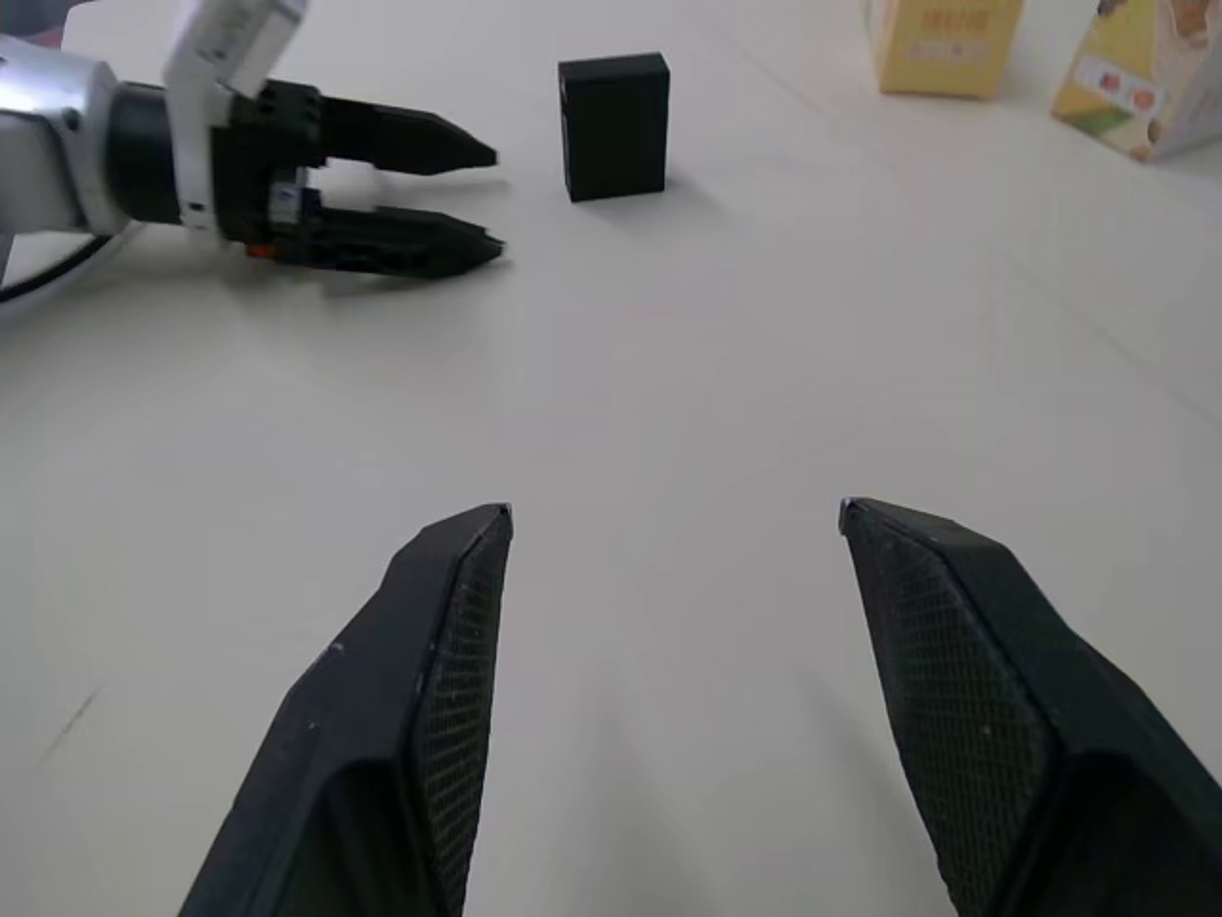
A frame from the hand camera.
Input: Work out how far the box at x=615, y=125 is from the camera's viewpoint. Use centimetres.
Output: 31.9 centimetres
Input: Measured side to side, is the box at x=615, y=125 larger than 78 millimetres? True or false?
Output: false
